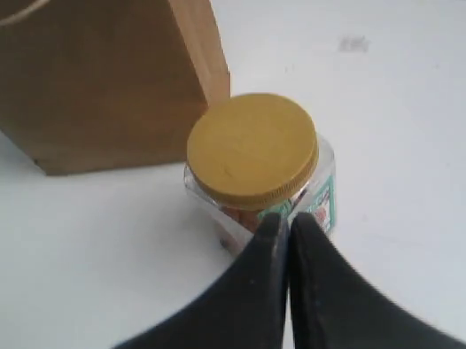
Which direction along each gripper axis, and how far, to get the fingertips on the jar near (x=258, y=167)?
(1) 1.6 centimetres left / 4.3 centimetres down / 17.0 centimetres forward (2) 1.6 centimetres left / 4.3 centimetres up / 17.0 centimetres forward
(1) 1.6 centimetres left / 4.3 centimetres down / 17.0 centimetres forward
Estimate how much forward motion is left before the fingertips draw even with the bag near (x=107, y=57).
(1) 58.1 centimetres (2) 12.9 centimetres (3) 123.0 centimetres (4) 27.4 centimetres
(4) 27.4 centimetres
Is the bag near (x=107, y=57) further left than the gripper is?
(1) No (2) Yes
(2) Yes
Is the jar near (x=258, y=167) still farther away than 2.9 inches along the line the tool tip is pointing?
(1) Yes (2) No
(1) Yes
